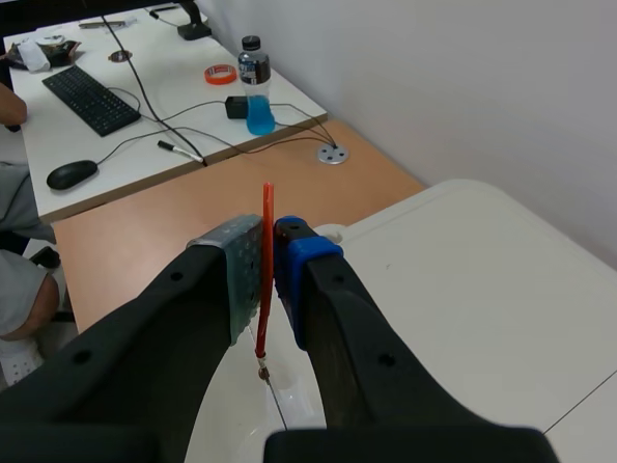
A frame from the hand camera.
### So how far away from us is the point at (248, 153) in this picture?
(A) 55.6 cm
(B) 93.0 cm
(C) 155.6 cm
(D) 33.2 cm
B

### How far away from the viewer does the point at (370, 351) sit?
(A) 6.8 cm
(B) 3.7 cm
A

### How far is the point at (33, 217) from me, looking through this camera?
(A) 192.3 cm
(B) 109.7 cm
B

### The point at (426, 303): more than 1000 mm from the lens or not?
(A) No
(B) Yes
A

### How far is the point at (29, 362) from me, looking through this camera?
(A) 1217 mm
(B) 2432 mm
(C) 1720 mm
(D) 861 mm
A

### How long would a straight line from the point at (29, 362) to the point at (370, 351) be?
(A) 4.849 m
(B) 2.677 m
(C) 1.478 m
C

